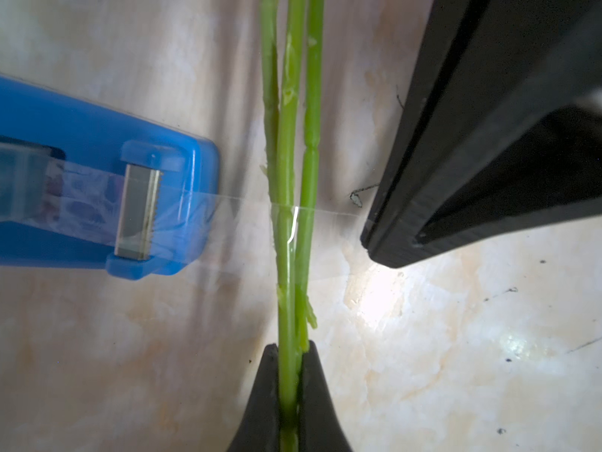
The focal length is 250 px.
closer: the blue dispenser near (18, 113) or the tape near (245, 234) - The blue dispenser
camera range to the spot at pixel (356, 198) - 11.9cm
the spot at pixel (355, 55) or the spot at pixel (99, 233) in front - The spot at pixel (99, 233)
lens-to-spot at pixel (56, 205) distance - 7.3cm
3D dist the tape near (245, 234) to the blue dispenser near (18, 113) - 8.2cm
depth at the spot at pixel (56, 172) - 7.1cm
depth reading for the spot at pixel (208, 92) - 10.3cm
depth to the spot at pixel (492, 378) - 14.3cm
